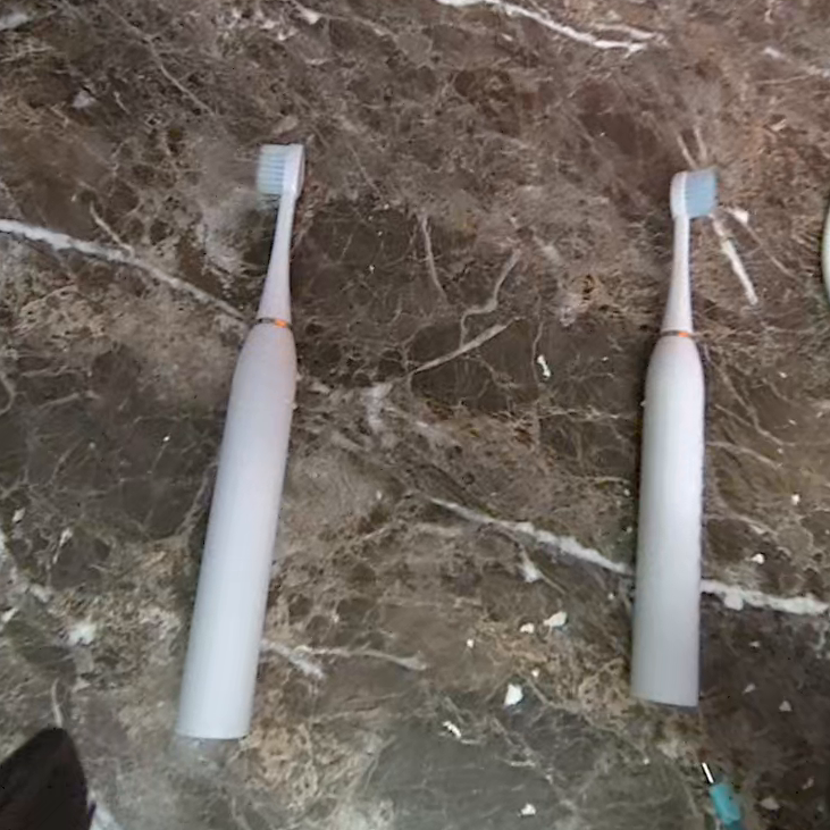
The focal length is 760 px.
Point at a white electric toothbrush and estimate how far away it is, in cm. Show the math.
Pixel: (261, 395)
Edge pixels: (211, 738), (292, 145)
Size in the image = sqrt((292 - 211)**2 + (738 - 145)**2) = 599 px
Real size ~ 20.8 cm
Depth = focal length * real size / size in the image = 760 * 20.8 / 599 = 26.4 cm
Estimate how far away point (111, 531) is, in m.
0.280
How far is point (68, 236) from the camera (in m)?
0.306
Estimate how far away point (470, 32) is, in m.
0.369
